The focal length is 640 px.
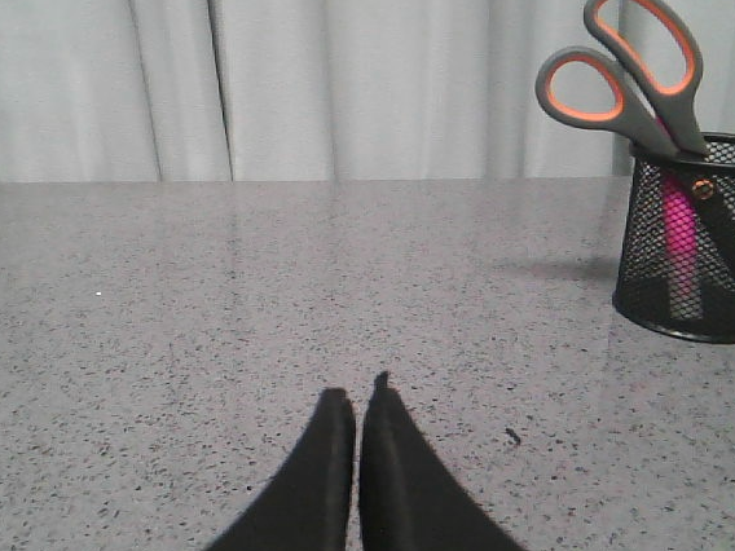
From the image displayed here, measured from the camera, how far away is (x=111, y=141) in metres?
0.627

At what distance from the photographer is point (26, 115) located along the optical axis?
24.33 inches

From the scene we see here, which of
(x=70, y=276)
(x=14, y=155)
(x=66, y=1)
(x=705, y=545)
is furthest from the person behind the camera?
(x=14, y=155)

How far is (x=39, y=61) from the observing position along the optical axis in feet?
1.960

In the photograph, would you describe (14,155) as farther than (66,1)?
Yes

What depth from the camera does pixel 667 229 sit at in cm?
33.5

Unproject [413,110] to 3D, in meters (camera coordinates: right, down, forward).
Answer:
(0.047, -0.168, 0.646)

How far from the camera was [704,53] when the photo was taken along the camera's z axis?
2.060 feet

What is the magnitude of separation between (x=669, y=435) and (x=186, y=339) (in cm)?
23.7

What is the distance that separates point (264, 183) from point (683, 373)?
0.440 meters

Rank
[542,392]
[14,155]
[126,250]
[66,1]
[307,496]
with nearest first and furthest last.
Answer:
[307,496] < [542,392] < [126,250] < [66,1] < [14,155]

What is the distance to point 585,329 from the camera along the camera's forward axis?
1.164 feet

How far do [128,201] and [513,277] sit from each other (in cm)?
35.8

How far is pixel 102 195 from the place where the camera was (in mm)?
598

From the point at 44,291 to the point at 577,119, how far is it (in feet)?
1.104

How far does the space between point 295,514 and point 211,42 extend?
0.596 meters

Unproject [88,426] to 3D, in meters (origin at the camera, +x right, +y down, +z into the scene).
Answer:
(-0.119, 0.064, 0.276)

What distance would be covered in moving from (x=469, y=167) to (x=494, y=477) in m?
0.462

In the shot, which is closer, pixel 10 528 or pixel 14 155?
pixel 10 528

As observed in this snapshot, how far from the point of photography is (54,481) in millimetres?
244

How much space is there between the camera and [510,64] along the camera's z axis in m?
0.645

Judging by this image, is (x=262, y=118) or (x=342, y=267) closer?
(x=342, y=267)

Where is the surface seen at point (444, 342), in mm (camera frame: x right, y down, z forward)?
(41, 35, 342)
